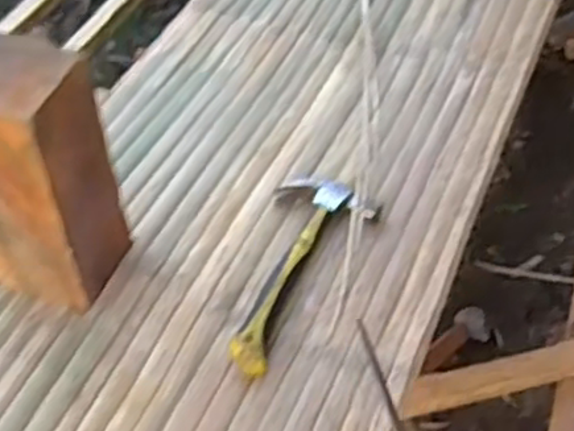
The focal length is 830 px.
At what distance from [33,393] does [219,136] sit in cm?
40.5

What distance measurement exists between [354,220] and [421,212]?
0.091 metres

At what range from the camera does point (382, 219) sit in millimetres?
921

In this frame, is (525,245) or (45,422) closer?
(45,422)

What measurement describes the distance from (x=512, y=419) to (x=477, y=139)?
902mm

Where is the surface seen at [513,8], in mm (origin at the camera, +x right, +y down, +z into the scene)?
(332, -300, 1227)

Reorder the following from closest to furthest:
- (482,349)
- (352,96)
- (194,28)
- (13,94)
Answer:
(13,94)
(352,96)
(194,28)
(482,349)

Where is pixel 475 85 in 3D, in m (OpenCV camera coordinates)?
(0.245, -0.168, 1.084)

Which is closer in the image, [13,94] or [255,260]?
[13,94]

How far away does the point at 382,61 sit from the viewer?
111.9cm

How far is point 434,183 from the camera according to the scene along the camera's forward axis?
957mm

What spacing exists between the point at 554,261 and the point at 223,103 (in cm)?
121.8

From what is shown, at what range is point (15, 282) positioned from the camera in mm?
852

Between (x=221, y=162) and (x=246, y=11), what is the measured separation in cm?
33.0

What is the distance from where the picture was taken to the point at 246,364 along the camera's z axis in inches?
30.44

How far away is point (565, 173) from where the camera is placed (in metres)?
2.209

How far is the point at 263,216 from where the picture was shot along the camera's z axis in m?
0.928

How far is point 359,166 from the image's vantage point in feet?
3.149

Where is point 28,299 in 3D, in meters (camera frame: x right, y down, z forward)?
(-0.270, 0.089, 0.866)

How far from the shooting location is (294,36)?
3.862 ft

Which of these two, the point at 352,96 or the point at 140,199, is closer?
the point at 140,199

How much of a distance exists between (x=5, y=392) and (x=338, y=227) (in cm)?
37.1

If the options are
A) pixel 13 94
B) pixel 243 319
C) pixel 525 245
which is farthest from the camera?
pixel 525 245
